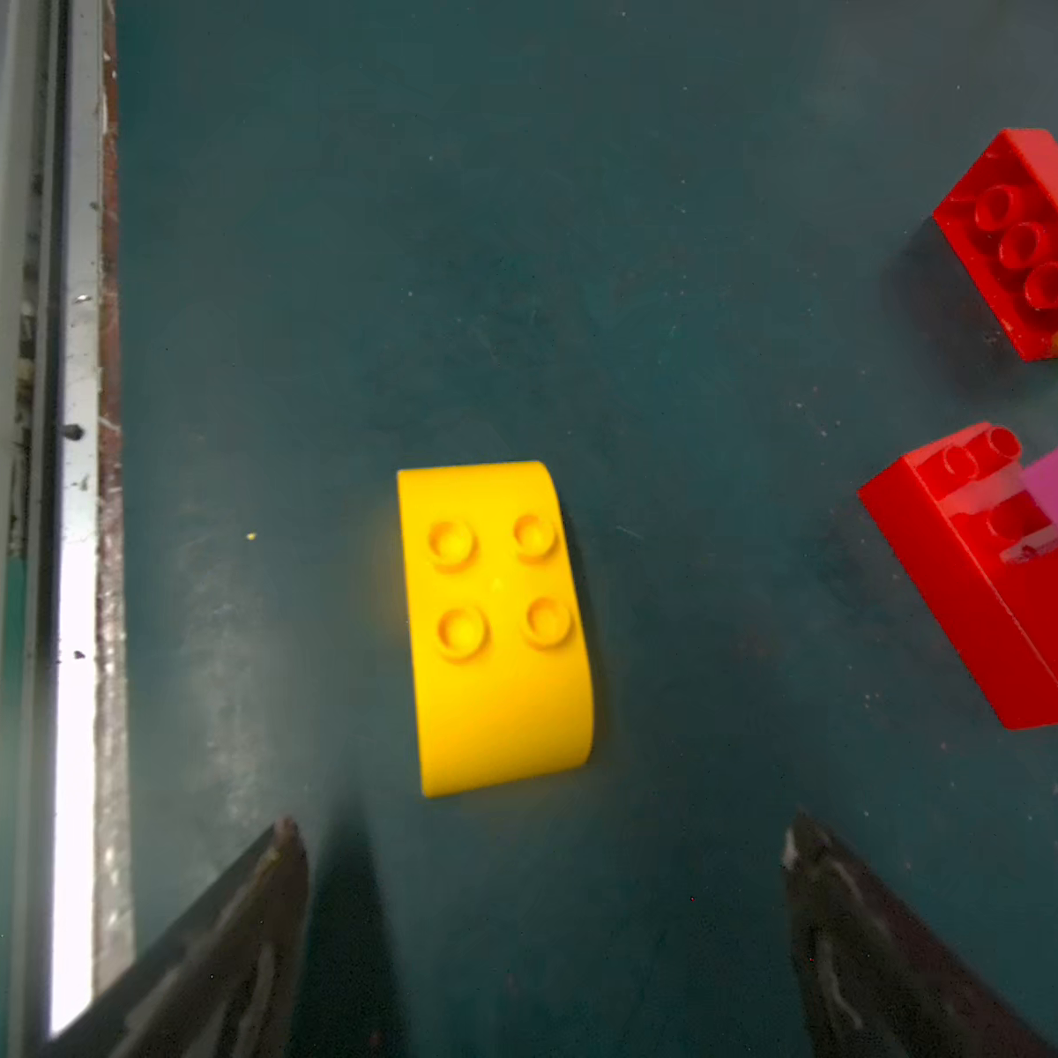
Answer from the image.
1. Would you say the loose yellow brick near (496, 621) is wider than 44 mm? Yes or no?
No.
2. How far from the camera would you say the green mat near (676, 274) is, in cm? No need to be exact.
18 cm.
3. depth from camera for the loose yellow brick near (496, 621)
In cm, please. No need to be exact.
11 cm.
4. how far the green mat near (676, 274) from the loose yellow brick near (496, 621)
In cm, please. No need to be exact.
13 cm.
